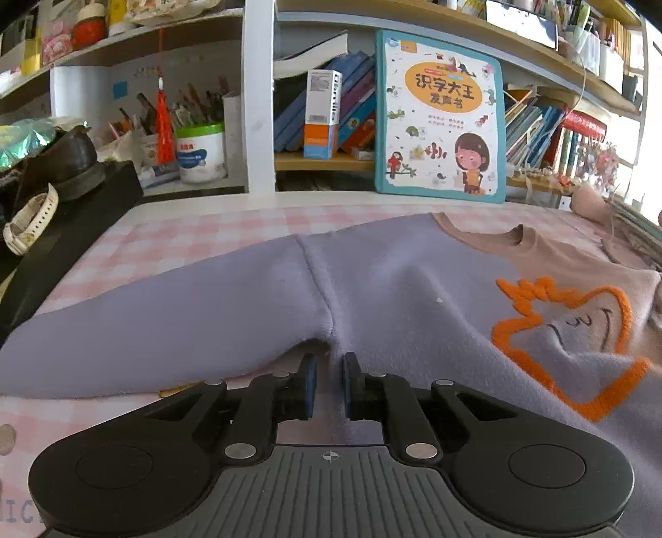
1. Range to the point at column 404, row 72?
39.5 centimetres
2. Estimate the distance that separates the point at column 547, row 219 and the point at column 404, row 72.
34.8 centimetres
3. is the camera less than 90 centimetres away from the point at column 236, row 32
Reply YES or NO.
YES
